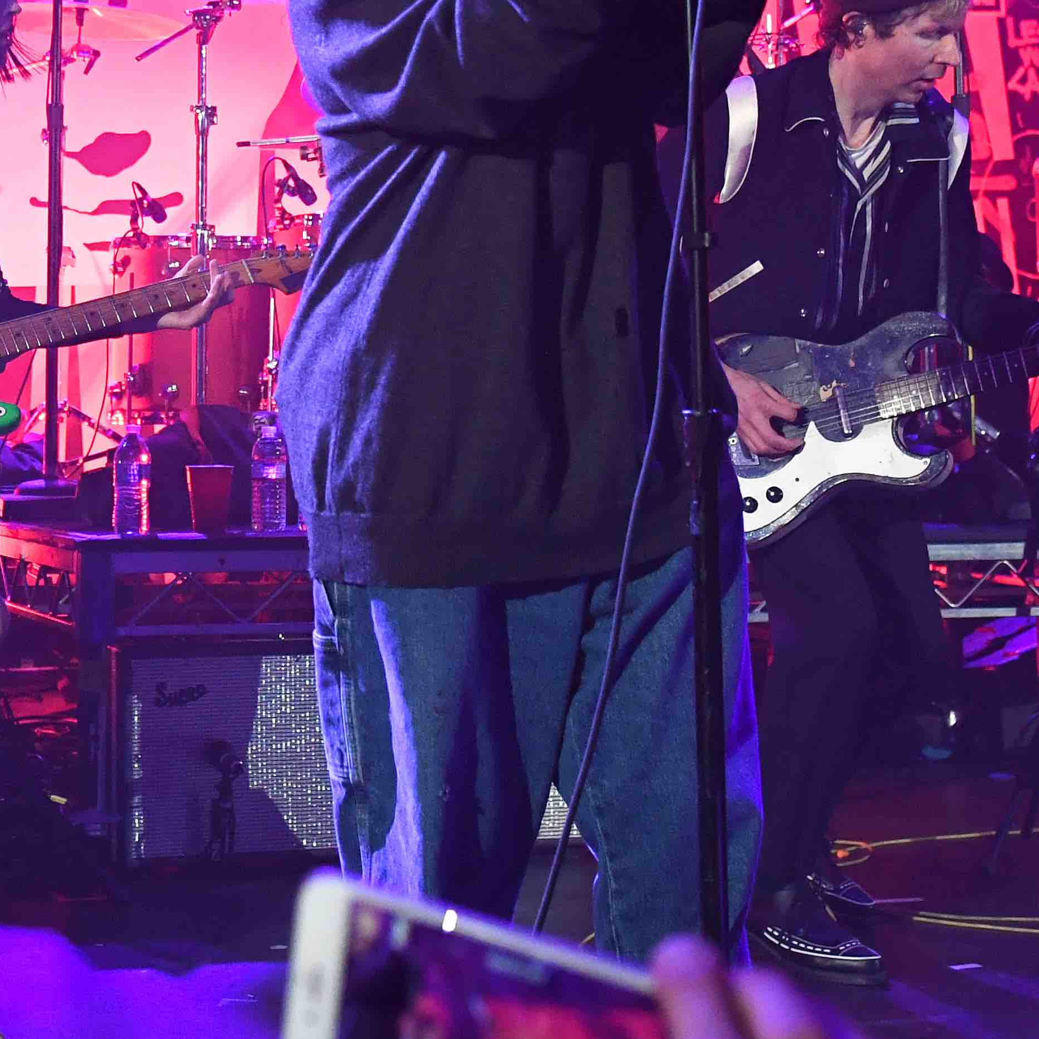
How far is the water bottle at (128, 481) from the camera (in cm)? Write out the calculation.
Edges: (130, 426), (131, 536)
Actual size ≈ 21.1 cm
Size in the image = √((131 − 130)² + (536 − 426)²) = 110 px
Focal length ≈ 2680 px
Distance = focal length × actual size ÷ size in the image = 2680 × 21.1 ÷ 110 = 514.1 cm
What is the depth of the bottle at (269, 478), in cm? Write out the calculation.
Edges: (272, 409), (271, 533)
Actual size ≈ 24.8 cm
Size in the image = √((272 − 271)² + (533 − 409)²) = 124 px
Distance = focal length × actual size ÷ size in the image = 2680 × 24.8 ÷ 124 = 536.0 cm
